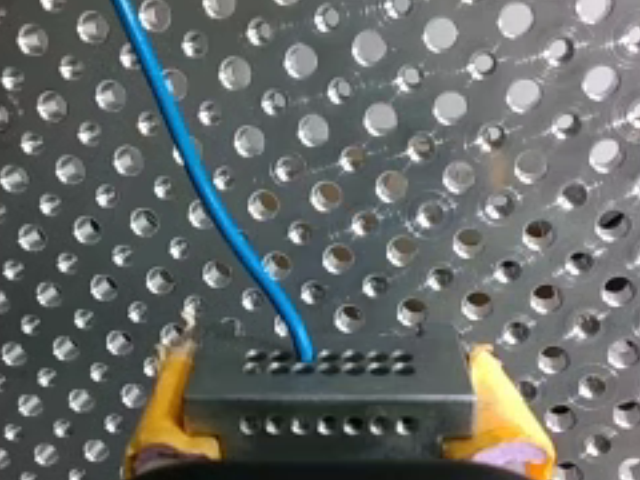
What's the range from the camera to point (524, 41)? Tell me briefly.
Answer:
That's 219 mm.
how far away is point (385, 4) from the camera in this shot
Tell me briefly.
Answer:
It's roughly 223 mm from the lens.
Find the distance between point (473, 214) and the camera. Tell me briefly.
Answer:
235 mm or so.
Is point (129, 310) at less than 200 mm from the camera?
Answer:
No.
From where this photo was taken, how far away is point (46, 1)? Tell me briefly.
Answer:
I'd estimate 242 mm.
